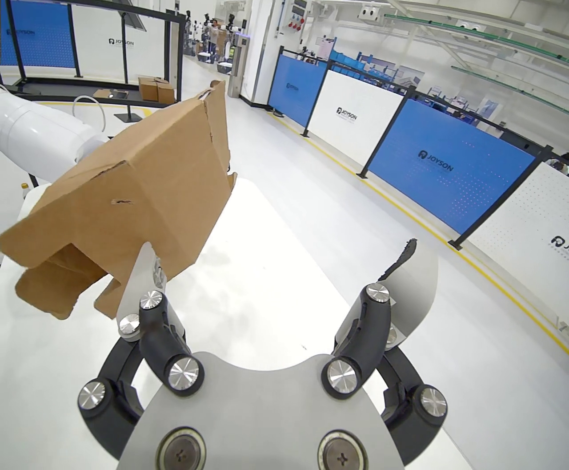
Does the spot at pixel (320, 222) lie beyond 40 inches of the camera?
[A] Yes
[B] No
[A]
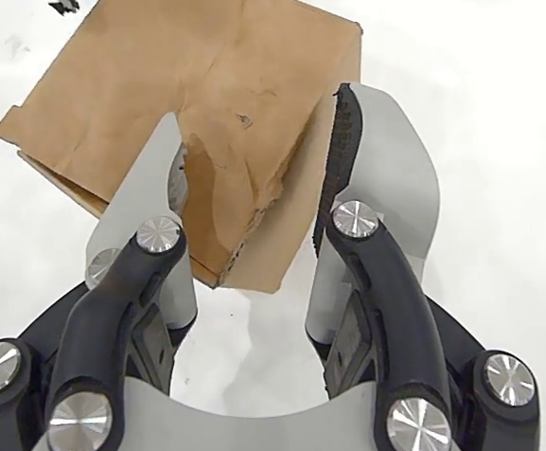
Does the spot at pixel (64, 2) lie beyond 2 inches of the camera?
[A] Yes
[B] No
[A]
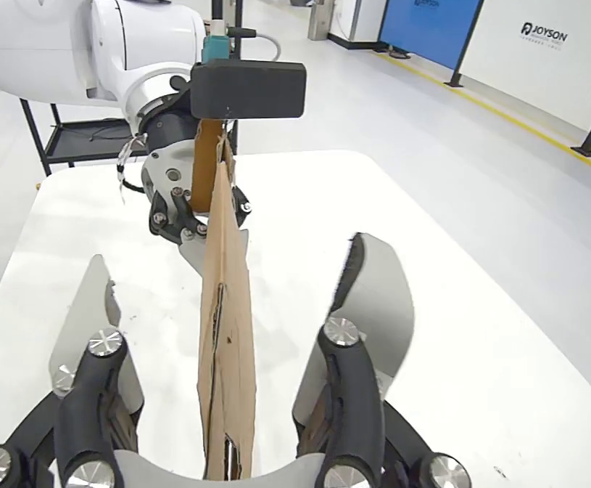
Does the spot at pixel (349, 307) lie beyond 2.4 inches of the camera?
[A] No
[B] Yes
[B]
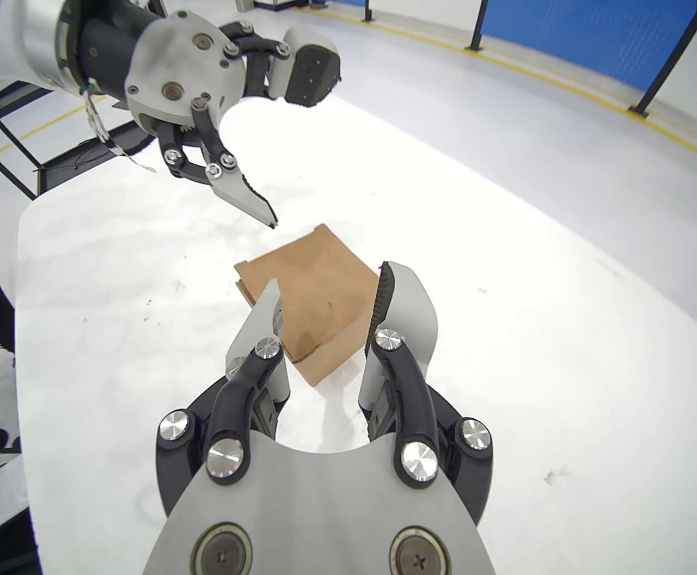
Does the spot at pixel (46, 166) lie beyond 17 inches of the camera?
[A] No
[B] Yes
[B]
